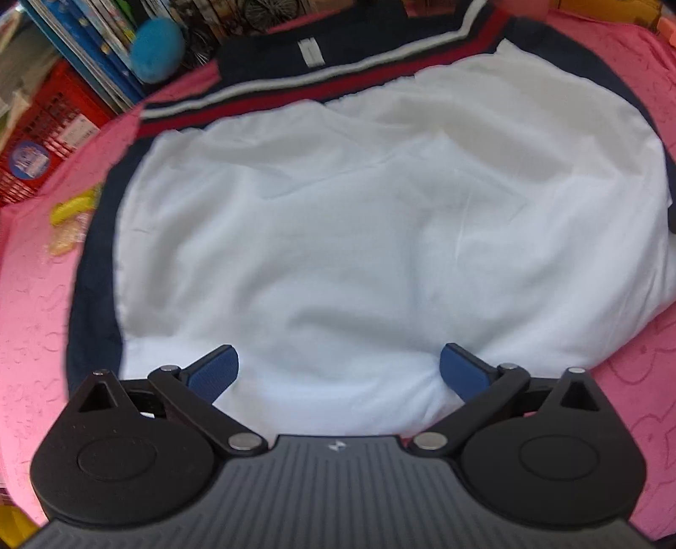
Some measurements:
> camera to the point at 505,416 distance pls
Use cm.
About 7.6 centimetres.
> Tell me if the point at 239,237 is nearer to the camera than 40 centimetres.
Yes.
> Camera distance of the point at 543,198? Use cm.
About 15.0 centimetres.
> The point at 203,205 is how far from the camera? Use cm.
About 18.1 centimetres.
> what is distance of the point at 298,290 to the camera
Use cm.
About 15.3 centimetres.
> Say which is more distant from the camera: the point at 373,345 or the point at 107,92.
The point at 107,92.
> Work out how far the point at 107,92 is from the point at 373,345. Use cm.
About 43.6 centimetres.
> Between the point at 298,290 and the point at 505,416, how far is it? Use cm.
About 10.9 centimetres.
